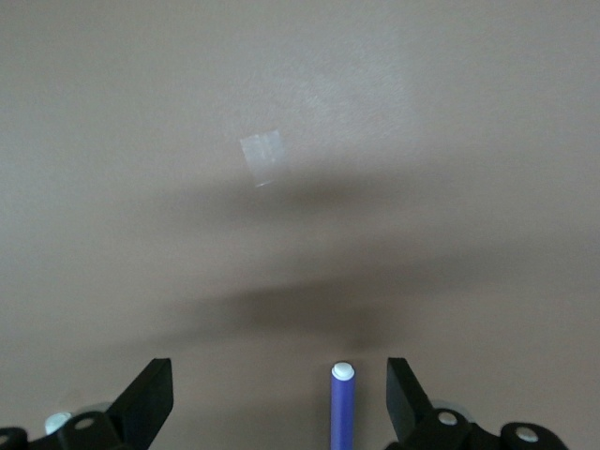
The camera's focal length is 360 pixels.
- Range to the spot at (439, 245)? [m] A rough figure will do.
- 0.23 meters
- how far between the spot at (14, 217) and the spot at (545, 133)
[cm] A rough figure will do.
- 34 centimeters
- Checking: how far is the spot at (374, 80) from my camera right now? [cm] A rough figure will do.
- 21 centimeters
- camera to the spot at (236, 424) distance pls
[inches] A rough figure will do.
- 10 inches
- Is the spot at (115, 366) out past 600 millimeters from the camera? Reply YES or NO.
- NO
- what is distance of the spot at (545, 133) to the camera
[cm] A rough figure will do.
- 21 centimeters
